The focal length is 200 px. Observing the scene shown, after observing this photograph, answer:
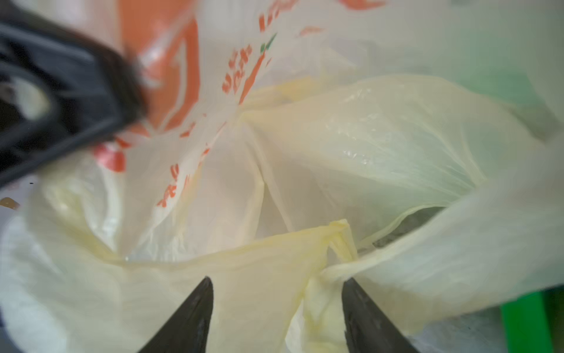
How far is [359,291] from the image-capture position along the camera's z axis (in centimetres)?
8.1

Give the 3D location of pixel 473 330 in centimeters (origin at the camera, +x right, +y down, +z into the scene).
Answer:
(17.1, 12.7, 17.2)

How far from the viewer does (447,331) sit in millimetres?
178

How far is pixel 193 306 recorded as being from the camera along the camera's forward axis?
7.4 cm

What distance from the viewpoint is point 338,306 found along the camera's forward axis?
10.5cm

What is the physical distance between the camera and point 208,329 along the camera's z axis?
0.09m

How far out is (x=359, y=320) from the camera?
7.6 centimetres

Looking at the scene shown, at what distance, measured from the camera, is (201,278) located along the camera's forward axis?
140 mm

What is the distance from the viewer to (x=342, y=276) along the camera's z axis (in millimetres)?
81

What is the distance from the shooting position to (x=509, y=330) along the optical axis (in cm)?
15.2
